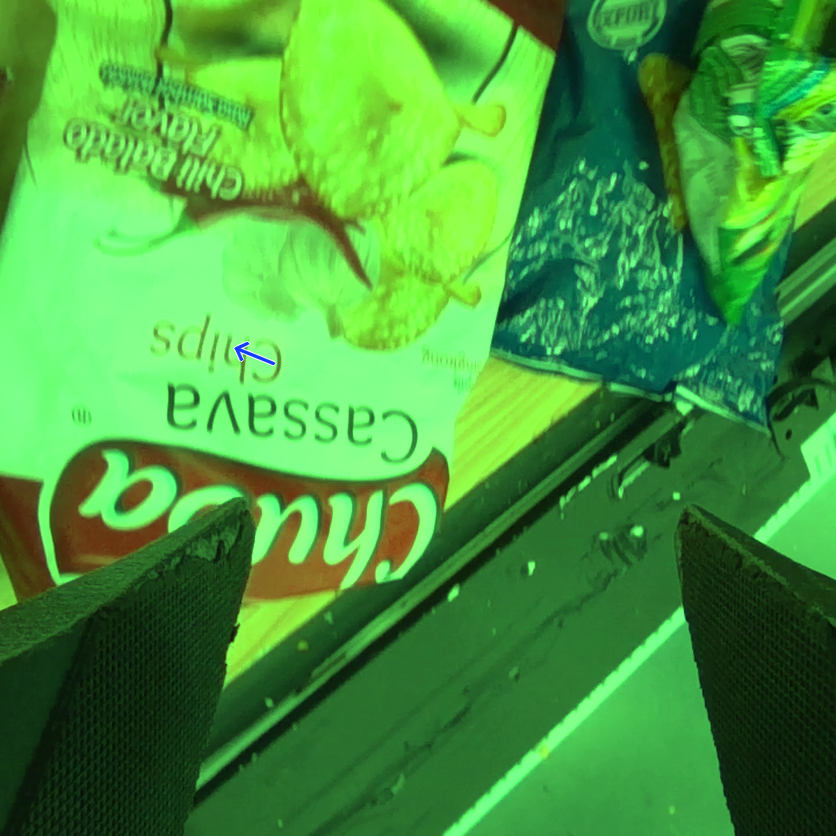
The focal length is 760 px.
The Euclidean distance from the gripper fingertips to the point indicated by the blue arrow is 0.11 m.
